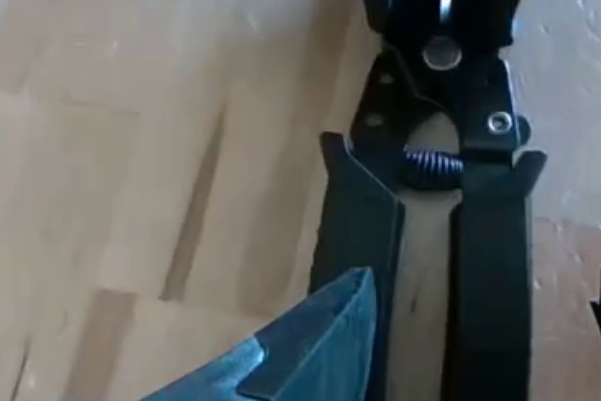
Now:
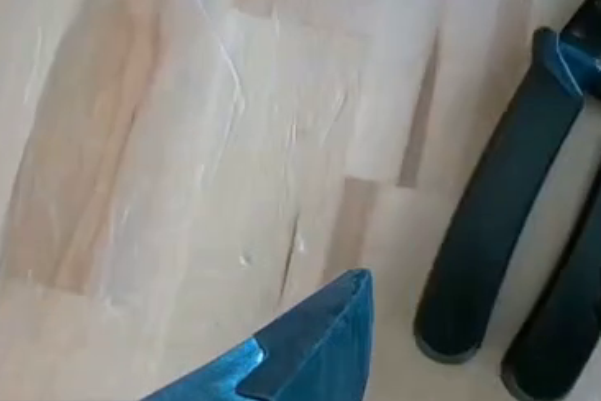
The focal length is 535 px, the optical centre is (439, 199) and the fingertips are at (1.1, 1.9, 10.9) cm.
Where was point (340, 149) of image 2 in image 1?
[92, 256]
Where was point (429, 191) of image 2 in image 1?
[199, 305]
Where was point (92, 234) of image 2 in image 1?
out of view
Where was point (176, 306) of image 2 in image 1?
out of view
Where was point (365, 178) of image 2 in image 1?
[121, 290]
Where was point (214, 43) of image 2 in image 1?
out of view
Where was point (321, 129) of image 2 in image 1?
[69, 230]
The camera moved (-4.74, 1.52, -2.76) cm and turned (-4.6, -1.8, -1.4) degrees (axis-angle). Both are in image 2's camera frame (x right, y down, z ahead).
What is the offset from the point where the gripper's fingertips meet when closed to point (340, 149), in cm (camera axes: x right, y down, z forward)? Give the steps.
Match in image 1: (92, 256)
Lens distortion: small
With the camera's turn undone = (92, 256) rotated by (4.6, 1.8, 1.4) degrees = (116, 204)
Parallax in x = 116 - 340 = -224 px
Pixels from centre = 116 - 439 = -323 px
Depth = (focal length * move right - pixels from centre * move ahead) / parallax = (535 * (-4.74) - (-323) * (-2.76)) / (-224) = (-2535.9 - 891.48) / (-224) = -3427.38 / (-224) = 15.3 cm
Right of the camera = (x - centre x) * depth / focal length = (340 - 439) * 15.3 / 535 = -2.8 cm
Down from the camera = (y - centre y) * depth / focal length = (149 - 199) * 15.3 / 535 = -1.4 cm
Offset = (right, down, depth) - fingertips = (-2.8, -1.4, 15.3) - (1.1, 1.9, 10.9) = (-3.9, -3.3, 4.4) cm
Between the fingers? no
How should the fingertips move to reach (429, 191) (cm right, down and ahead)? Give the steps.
Match in image 1: (199, 305)
Lens distortion: small
With the camera's turn undone = (199, 305) rotated by (4.6, 1.8, 1.4) degrees = (220, 254)
Parallax in x = 220 - 429 = -209 px
Pixels from centre = 220 - 439 = -219 px
Depth = (focal length * move right - pixels from centre * move ahead) / parallax = (535 * (-4.74) - (-219) * (-2.76)) / (-209) = (-2535.9 - 604.44) / (-209) = -3140.34 / (-209) = 15.0 cm
Right of the camera = (x - centre x) * depth / focal length = (429 - 439) * 15.0 / 535 = -0.3 cm
Down from the camera = (y - centre y) * depth / focal length = (191 - 199) * 15.0 / 535 = -0.2 cm
Offset = (right, down, depth) - fingertips = (-0.3, -0.2, 15.0) - (1.1, 1.9, 10.9) = (-1.4, -2.1, 4.1) cm
Between the fingers? no
